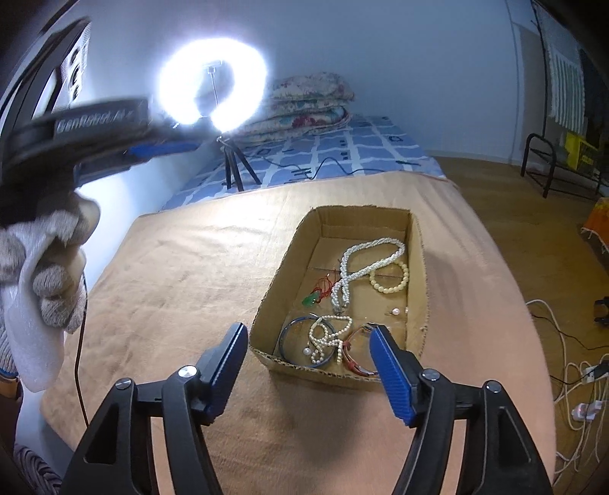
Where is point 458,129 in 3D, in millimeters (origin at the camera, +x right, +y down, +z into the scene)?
(1128, -1006, 1247)

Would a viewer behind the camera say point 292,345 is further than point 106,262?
No

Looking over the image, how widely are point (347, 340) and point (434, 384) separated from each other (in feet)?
0.607

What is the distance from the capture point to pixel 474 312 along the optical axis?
0.842 ft

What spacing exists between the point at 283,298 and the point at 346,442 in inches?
7.53

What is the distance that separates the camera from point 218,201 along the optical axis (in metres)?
0.620

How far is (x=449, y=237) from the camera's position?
36.5 centimetres

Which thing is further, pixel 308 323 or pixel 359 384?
pixel 308 323

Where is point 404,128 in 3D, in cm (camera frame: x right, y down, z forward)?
(69.4, -96.9, 134.5)

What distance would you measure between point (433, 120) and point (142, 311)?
6.167 ft

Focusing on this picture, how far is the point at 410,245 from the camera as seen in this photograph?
1.083ft

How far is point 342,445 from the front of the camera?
0.187 metres

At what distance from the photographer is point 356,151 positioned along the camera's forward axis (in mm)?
771

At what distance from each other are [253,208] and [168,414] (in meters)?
0.539

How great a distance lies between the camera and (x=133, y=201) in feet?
2.116

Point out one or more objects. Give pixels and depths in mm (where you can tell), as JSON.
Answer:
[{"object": "tan blanket", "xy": [183, 267], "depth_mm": 445}, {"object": "blue checked sheet", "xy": [342, 152], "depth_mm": 791}, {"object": "bright ring light", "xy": [213, 81]}, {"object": "shorter pearl strand", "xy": [329, 339]}, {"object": "box", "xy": [289, 263], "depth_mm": 314}, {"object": "long twisted pearl necklace", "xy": [365, 263]}]

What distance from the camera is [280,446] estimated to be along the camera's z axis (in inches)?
7.66

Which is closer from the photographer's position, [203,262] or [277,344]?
[277,344]
